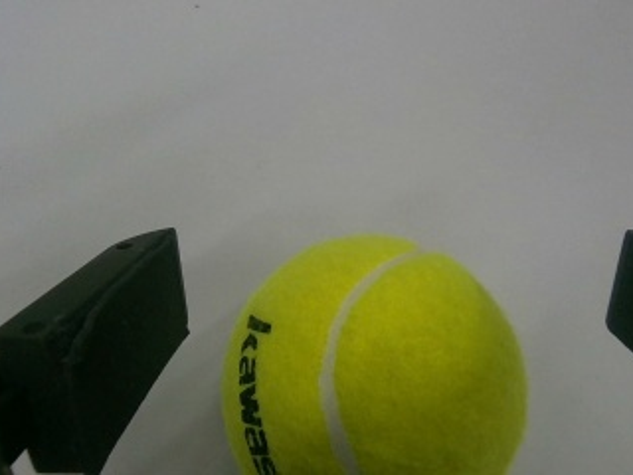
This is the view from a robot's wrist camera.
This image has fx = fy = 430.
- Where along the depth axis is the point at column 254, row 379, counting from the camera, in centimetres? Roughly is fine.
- 8 cm
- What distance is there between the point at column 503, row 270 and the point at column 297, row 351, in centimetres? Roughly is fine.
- 11 cm
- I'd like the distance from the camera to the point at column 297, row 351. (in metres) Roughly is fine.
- 0.08 m
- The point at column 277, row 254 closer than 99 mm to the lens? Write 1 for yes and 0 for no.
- 0
